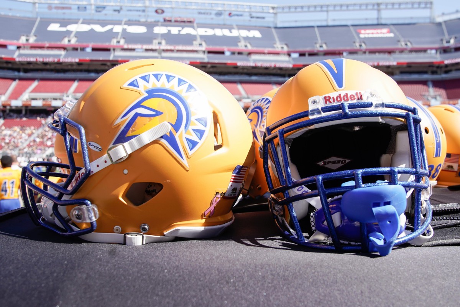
What distance is there between the white chin strap @ (124,150) and the gold football helmet @ (145,157)? -> 1.2 inches
What does the gold football helmet @ (145,157) measure across? -> 10.2 inches
Find the depth of the gold football helmet @ (145,157). -> 26.2 inches
